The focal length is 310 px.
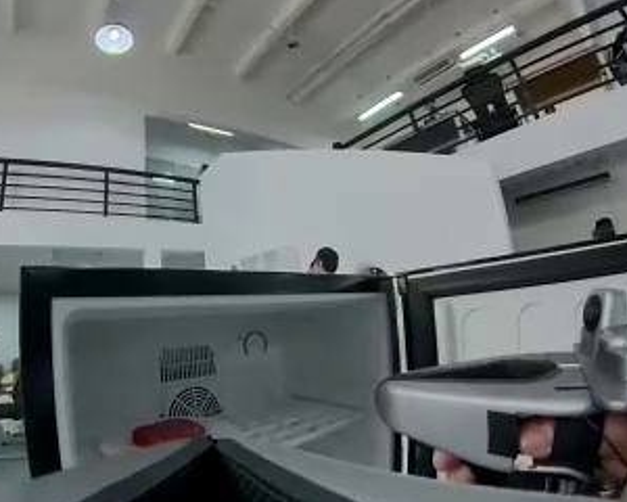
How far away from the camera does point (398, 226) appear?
2.420m

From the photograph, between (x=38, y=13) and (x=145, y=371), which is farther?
(x=38, y=13)

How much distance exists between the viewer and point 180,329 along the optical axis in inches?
16.22

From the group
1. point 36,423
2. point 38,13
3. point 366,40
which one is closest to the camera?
point 36,423

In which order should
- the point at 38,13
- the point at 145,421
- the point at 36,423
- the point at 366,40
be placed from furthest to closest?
1. the point at 366,40
2. the point at 38,13
3. the point at 145,421
4. the point at 36,423

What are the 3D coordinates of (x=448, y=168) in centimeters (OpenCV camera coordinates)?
(95.3, -57.6, 225.1)

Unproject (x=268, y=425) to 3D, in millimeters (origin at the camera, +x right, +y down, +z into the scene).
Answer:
(-50, 231, 379)

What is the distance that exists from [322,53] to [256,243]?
13.695 ft

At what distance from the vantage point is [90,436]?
28.2cm

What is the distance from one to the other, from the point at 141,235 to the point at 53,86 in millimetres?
2644

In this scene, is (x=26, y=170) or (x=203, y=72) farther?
(x=203, y=72)

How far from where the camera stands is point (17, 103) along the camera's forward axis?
2920 mm

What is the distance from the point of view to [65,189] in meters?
3.267

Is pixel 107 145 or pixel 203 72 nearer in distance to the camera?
pixel 107 145

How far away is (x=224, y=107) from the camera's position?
531.7 centimetres

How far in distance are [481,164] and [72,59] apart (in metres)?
5.396

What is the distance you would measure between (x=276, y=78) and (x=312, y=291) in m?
6.552

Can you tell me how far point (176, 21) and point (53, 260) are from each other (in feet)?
13.397

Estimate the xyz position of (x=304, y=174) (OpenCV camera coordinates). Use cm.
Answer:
(-7.7, -75.0, 313.7)

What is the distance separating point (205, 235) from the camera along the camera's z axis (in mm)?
4238

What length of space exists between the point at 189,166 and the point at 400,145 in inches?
128.76

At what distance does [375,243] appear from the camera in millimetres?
2522

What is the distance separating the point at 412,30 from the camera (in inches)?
204.29
